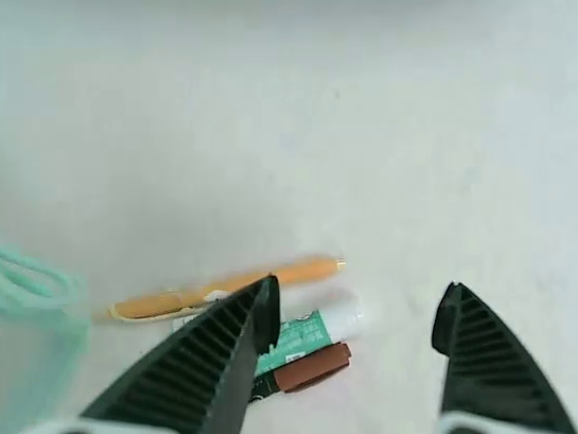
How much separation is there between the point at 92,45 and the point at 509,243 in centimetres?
29.3

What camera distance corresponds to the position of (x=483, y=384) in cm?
9.0

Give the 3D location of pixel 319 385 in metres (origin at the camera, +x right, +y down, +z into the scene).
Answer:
(0.016, 0.090, 0.259)

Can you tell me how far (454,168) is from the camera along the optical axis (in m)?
0.277

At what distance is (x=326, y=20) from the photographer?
0.308 metres

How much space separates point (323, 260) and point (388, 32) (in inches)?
5.86

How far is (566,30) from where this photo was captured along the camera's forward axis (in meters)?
0.287

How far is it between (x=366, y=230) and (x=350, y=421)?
0.102 m

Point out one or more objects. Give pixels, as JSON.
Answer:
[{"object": "orange pen", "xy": [226, 287]}]

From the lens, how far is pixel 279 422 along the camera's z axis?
10.11 inches

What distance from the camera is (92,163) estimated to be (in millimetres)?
308

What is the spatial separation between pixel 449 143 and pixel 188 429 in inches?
9.48

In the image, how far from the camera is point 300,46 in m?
0.307

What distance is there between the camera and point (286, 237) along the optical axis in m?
0.280

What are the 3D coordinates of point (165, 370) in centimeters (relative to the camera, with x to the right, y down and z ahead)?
(-2.4, 3.0, 9.5)
